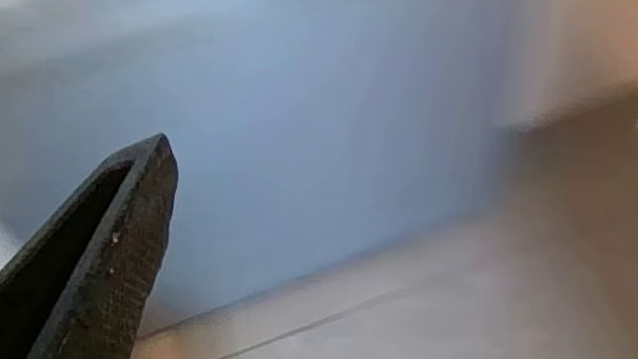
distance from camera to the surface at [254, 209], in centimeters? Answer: 99 centimetres
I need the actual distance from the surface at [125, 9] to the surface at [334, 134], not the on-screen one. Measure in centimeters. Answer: 32 centimetres
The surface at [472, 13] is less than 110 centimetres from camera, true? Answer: yes
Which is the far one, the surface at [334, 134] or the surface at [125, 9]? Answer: the surface at [334, 134]
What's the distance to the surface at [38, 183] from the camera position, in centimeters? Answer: 79 centimetres
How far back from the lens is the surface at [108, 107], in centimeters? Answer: 73 centimetres
